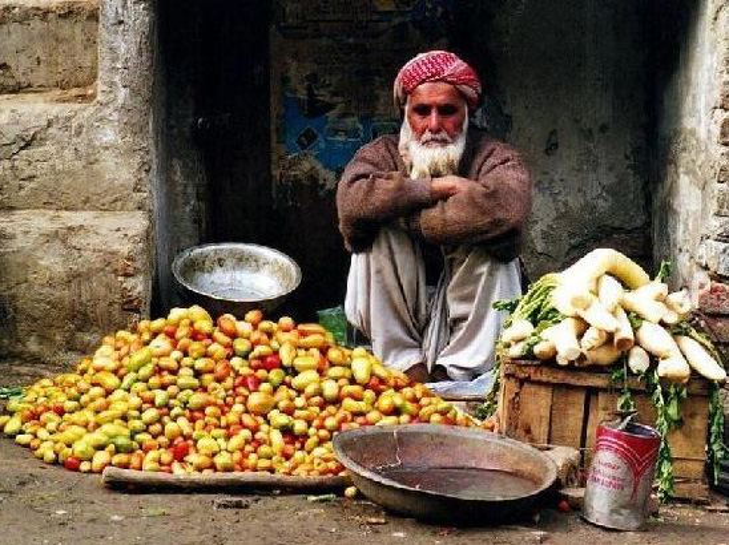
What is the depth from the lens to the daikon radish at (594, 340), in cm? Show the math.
Opposite edges: (581, 339), (608, 338)
Real size across the line of sight: about 9.3 cm
Size in pixels = sqrt((608 - 581)^2 + (339 - 338)^2) = 27 px
Focal length: about 1170 px
Depth = focal length * real size / size in pixels = 1170 * 9.3 / 27 = 403.0 cm
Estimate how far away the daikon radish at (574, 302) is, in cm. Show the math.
Opposite edges: (551, 299), (593, 299)
Real size across the line of sight: about 14.9 cm
Size in pixels = 593 - 551 = 42 px
Depth = focal length * real size / size in pixels = 1170 * 14.9 / 42 = 415.1 cm
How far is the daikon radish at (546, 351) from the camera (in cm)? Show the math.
Opposite edges: (532, 350), (556, 350)
Real size across the line of sight: about 8.2 cm
Size in pixels = 556 - 532 = 24 px
Depth = focal length * real size / size in pixels = 1170 * 8.2 / 24 = 399.8 cm
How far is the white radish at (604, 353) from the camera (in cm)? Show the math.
Opposite edges: (583, 365), (619, 349)
Real size across the line of sight: about 13.5 cm
Size in pixels = sqrt((619 - 583)^2 + (365 - 349)^2) = 39 px
Depth = focal length * real size / size in pixels = 1170 * 13.5 / 39 = 405.0 cm
